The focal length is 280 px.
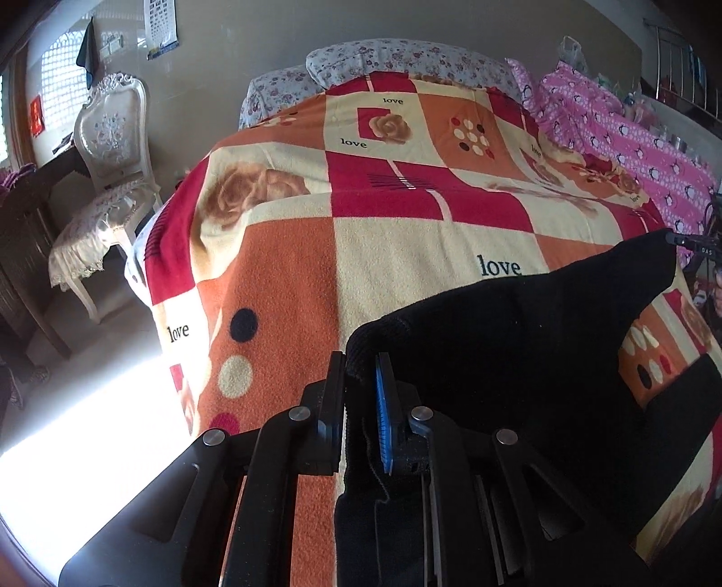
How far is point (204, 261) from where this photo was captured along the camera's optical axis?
0.36 meters

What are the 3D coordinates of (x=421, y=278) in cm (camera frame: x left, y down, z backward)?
(-6.4, -1.6, -27.0)

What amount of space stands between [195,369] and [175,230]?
0.23 metres

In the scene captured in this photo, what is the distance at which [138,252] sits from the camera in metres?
0.38

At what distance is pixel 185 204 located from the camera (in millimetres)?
408

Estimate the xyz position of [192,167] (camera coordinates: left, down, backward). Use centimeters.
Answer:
(80.4, -62.4, -107.7)

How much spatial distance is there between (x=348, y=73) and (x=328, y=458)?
989 millimetres

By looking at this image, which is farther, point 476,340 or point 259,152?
point 259,152

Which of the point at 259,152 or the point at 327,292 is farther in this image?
the point at 259,152

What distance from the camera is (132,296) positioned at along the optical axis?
3.283ft

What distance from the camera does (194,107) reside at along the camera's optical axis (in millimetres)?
889

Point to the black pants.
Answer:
(518, 352)

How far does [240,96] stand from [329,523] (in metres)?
1.38

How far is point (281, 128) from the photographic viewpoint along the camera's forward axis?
53.3 cm

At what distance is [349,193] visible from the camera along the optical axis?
1.069ft

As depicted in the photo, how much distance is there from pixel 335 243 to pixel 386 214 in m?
0.07

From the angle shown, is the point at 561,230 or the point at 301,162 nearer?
the point at 561,230

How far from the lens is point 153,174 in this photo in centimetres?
93.1
